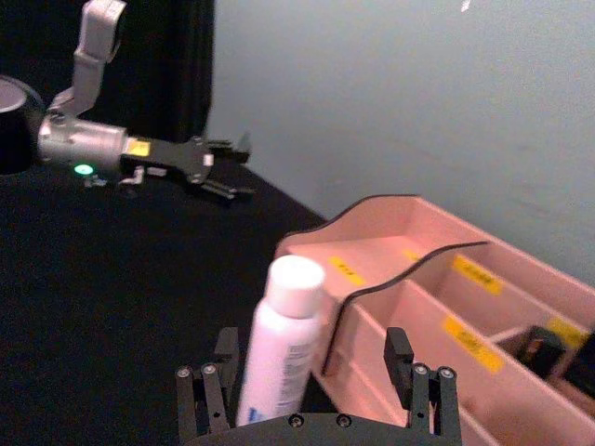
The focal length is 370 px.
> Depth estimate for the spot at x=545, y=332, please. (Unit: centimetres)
25.4
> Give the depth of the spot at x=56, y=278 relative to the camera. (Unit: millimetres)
395
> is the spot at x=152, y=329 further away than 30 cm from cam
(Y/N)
Y
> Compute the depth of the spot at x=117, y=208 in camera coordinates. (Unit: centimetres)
56.9
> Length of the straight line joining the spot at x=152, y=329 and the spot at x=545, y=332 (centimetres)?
33.1
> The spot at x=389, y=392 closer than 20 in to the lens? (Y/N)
Y
